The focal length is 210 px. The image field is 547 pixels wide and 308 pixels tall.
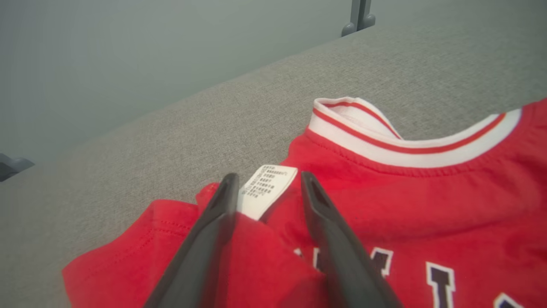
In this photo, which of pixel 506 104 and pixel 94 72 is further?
pixel 94 72

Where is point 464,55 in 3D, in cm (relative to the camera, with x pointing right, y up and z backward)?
(22.0, 10.6, -23.2)

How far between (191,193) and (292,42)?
1.642 ft

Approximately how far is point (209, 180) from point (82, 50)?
1.329ft

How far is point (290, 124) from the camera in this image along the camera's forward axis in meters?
0.194

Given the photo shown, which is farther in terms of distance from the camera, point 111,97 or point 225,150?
point 111,97

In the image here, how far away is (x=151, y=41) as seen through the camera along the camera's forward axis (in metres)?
0.408

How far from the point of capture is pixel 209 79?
0.513 metres

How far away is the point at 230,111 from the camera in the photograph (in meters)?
0.225

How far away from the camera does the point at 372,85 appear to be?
21.3 cm

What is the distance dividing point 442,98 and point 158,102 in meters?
0.524

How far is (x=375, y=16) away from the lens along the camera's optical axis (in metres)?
0.607

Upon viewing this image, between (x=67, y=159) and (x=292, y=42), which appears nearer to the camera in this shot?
(x=67, y=159)

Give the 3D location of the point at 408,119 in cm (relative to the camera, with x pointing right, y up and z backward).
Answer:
(11.4, 2.4, -17.6)

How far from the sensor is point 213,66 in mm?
496

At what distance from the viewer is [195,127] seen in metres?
0.219

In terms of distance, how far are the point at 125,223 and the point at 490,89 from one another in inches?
13.36

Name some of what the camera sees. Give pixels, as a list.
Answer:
- striped collar [384, 143]
- care label [267, 193]
